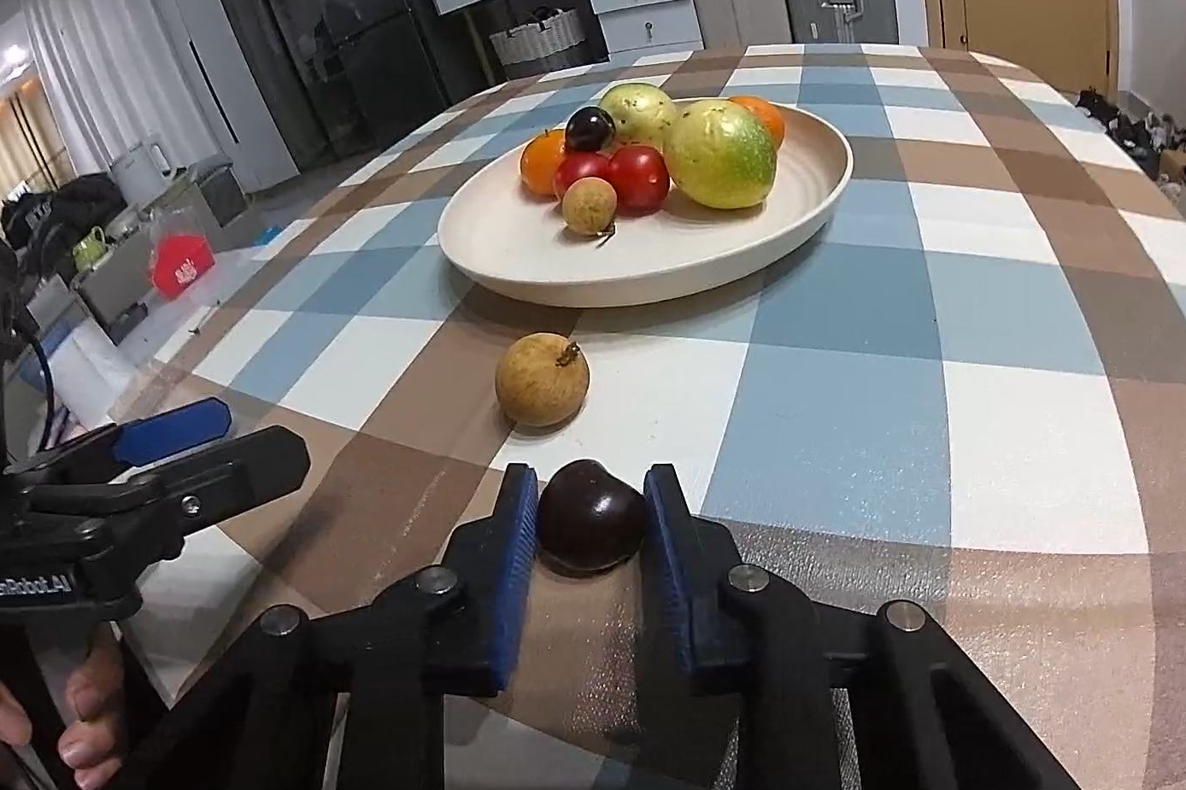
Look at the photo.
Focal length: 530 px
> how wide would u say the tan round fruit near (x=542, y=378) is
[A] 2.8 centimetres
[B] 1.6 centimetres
A
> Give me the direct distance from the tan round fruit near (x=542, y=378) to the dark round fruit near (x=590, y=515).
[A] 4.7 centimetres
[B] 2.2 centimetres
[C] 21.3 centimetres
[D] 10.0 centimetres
A
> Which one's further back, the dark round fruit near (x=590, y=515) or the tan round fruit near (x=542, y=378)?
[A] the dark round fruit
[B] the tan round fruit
B
